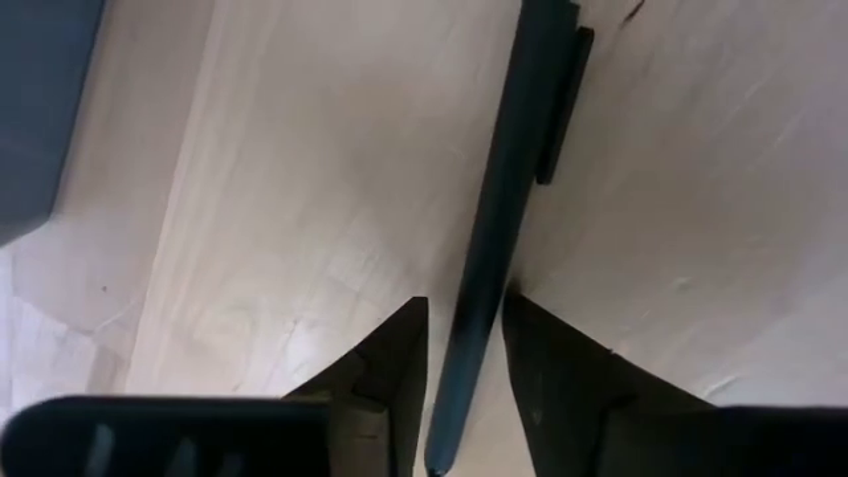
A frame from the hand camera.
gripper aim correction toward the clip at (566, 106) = right 1.5 centimeters / up 5.2 centimeters
